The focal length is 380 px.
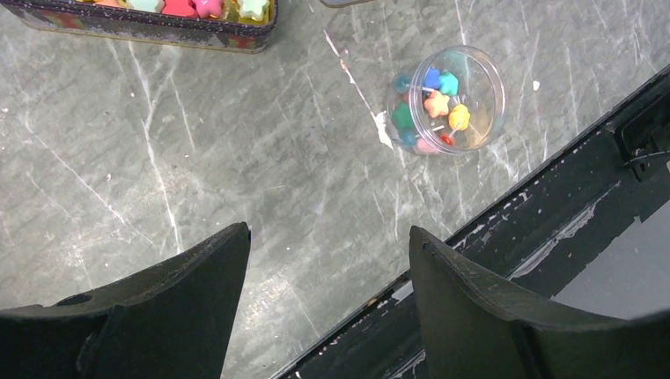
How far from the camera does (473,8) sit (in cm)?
35.7

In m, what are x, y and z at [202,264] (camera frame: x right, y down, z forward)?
(-0.035, 0.020, 0.103)

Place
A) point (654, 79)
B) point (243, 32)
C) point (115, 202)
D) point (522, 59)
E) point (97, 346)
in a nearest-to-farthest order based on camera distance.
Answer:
1. point (97, 346)
2. point (243, 32)
3. point (115, 202)
4. point (522, 59)
5. point (654, 79)

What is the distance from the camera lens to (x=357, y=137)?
329 mm

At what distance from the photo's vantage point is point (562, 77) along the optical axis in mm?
390

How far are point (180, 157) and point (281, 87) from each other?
0.096m

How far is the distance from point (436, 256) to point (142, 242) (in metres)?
0.248

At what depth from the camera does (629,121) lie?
1.339ft

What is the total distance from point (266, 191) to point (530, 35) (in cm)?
30.5

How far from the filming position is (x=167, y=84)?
28.7 centimetres

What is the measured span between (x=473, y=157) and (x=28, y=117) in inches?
14.12

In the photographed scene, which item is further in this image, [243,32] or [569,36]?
[569,36]

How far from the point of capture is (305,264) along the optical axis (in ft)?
1.051

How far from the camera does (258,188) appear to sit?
308 mm

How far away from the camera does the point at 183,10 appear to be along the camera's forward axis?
271 mm

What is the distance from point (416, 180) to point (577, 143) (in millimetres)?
200

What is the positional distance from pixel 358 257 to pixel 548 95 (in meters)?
0.260

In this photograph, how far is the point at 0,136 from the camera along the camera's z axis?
259 millimetres

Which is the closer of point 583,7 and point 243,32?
point 243,32

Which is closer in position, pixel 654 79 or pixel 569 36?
pixel 569 36

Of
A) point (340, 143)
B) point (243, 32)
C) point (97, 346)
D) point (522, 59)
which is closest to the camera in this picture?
point (97, 346)

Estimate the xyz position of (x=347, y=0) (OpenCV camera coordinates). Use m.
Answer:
(0.011, -0.160, 0.322)

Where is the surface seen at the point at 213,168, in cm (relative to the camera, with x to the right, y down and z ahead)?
(-9.4, -1.6, 29.8)
